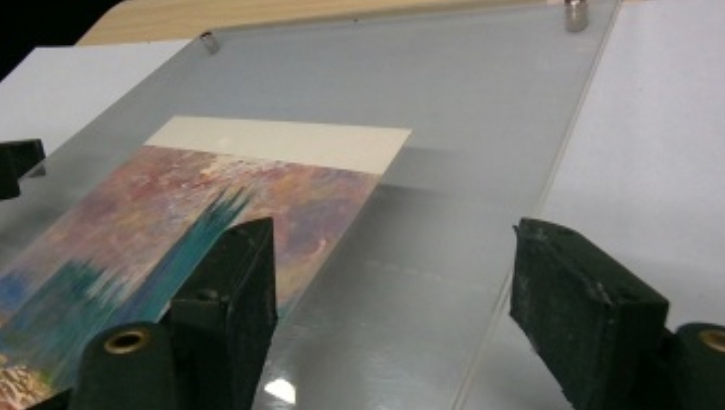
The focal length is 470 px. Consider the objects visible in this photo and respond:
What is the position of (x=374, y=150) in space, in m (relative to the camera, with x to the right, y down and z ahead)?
(0.004, -0.018, 0.158)

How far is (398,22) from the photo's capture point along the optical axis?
0.245m

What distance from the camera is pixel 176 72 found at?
309mm

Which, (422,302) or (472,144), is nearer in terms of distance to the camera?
(422,302)

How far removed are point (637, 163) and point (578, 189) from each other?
19 millimetres

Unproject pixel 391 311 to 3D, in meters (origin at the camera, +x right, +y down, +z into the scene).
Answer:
(0.009, 0.034, 0.150)

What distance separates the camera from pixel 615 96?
16.4 centimetres

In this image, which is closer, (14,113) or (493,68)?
(493,68)

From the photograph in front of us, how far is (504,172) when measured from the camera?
165 millimetres

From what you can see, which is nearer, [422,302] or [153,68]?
[422,302]

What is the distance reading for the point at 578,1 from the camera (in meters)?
0.192

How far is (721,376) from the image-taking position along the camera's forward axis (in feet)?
0.186

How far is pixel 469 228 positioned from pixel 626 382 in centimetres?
9.2

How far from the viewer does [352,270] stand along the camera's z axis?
6.51 inches

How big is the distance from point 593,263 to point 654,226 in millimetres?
75

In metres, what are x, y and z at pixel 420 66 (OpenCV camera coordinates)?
(0.026, -0.063, 0.217)

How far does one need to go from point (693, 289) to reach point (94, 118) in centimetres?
34.1

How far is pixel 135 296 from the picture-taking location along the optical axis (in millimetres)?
137

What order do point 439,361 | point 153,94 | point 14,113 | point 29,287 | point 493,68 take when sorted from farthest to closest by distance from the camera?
point 14,113 > point 153,94 > point 493,68 > point 29,287 > point 439,361

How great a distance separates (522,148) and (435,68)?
65mm

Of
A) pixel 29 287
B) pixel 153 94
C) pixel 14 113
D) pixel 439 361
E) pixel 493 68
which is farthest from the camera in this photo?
pixel 14 113

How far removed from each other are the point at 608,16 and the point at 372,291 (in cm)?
14.2

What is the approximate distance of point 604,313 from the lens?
0.065m
